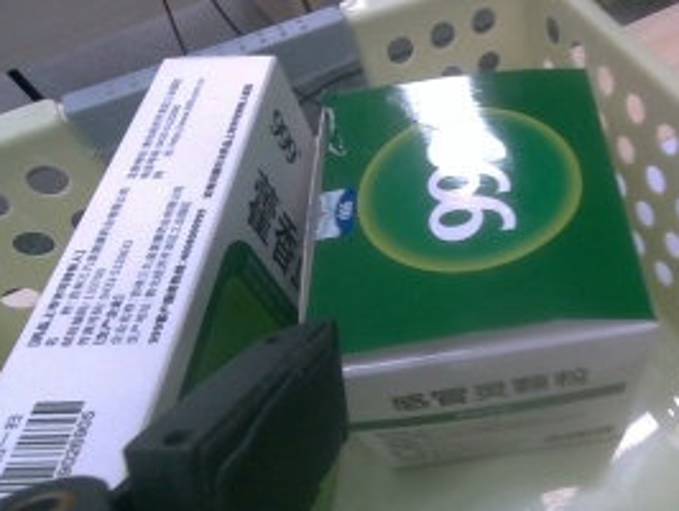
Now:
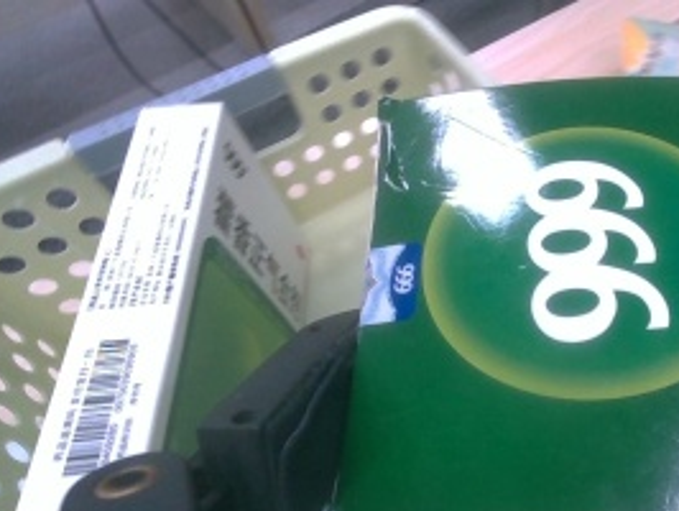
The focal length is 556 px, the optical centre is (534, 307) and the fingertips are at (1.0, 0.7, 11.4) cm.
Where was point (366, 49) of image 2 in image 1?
[463, 11]
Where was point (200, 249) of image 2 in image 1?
[219, 259]
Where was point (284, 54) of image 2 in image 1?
[359, 6]
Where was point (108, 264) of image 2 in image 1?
[76, 273]
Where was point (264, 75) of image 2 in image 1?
[333, 29]
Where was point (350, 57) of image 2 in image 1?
[443, 19]
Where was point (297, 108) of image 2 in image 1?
[372, 80]
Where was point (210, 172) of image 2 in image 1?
[248, 146]
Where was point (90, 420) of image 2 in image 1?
out of view
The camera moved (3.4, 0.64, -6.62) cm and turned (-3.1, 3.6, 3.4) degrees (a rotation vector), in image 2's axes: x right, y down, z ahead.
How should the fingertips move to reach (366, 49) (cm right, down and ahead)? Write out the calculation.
Same point in image 1: (463, 11)
Lens distortion: small
Corrected for the turn = (463, 11) rotated by (3.1, -3.6, -3.4) degrees = (405, -26)
Shift in y = -26 - 49 = -75 px
Pixels from centre = -26 - 307 = -333 px
Depth = (focal length × move down - pixels from centre × move ahead) / shift = (556 × 0.64 - (-333) × (-6.62)) / (-75) = (355.84 - 2204.46) / (-75) = -1848.62 / (-75) = 24.6 cm
Right of the camera = (x - centre x) × depth / focal length = (366 - 534) × 24.6 / 556 = -7.4 cm
Down from the camera = (y - centre y) × depth / focal length = (49 - 307) × 24.6 / 556 = -11.4 cm
From the fingertips = (right, down, depth) - fingertips = (-7.4, -11.4, 24.6) - (1.0, 0.7, 11.4) = (-8.4, -12.1, 13.2) cm
If I closed now, would that point be between the fingertips? no
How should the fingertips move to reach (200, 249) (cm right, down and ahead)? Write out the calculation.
Same point in image 1: (219, 259)
Lens distortion: small
Corrected for the turn = (219, 259) rotated by (3.1, -3.6, -3.4) degrees = (166, 247)
Shift in x = 166 - 200 = -34 px
Pixels from centre = 166 - 534 = -368 px
Depth = (focal length × move right - pixels from centre × move ahead) / shift = (556 × 3.4 - (-368) × (-6.62)) / (-34) = (1890.4 - 2436.16) / (-34) = -545.76 / (-34) = 16.1 cm
Right of the camera = (x - centre x) × depth / focal length = (200 - 534) × 16.1 / 556 = -9.7 cm
Down from the camera = (y - centre y) × depth / focal length = (249 - 307) × 16.1 / 556 = -1.7 cm
From the fingertips = (right, down, depth) - fingertips = (-9.7, -1.7, 16.1) - (1.0, 0.7, 11.4) = (-10.7, -2.4, 4.7) cm
If I closed now, would that point be between the fingertips? no
